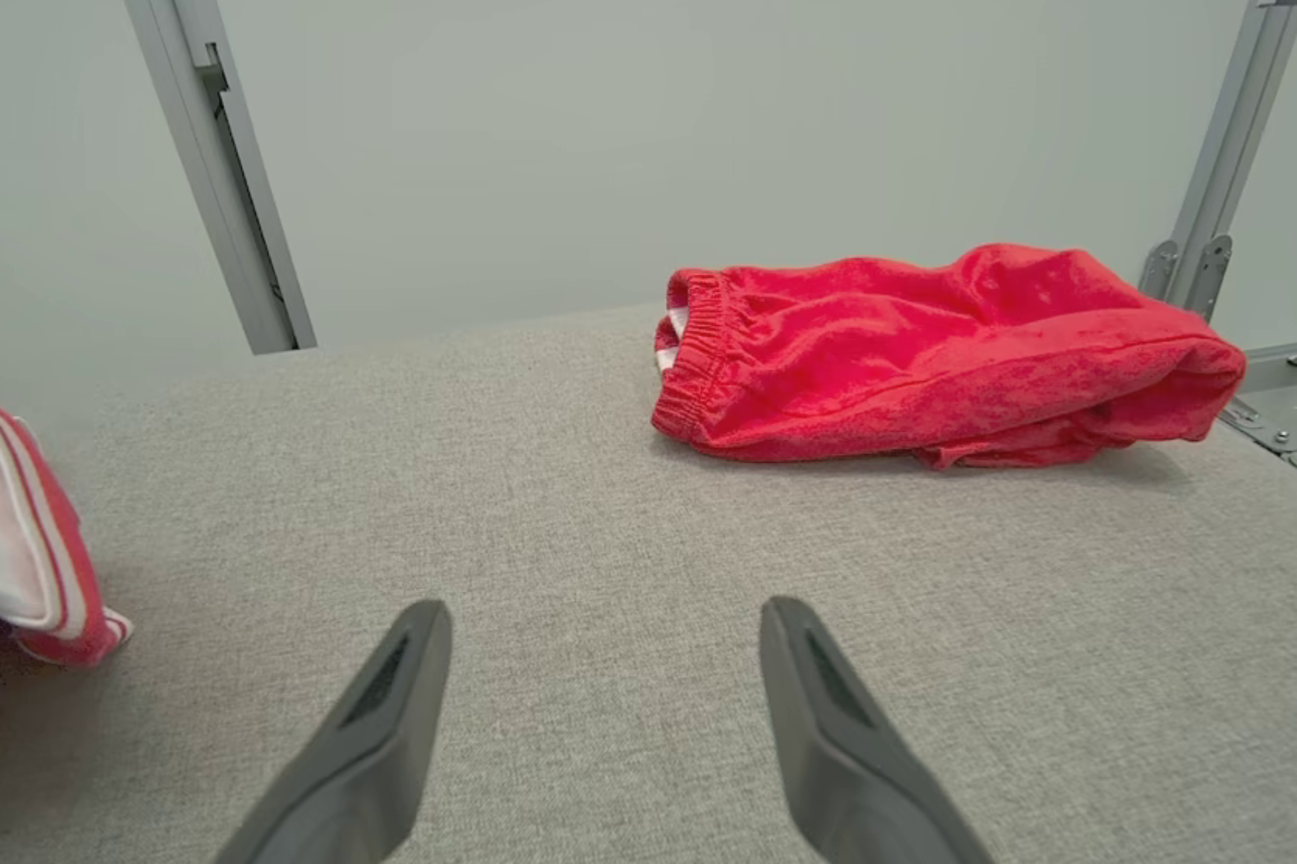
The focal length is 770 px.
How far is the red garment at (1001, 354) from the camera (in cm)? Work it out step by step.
Actual size ≈ 18.9 cm
Edge pixels: (663, 360), (1240, 351)
Apparent size = √((1240 - 663)² + (360 - 351)²) = 577 px
Depth = focal length × actual size / apparent size = 770 × 18.9 / 577 = 25.2 cm
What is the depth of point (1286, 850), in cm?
16.1
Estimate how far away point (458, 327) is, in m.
0.748
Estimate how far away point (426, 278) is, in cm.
72.7
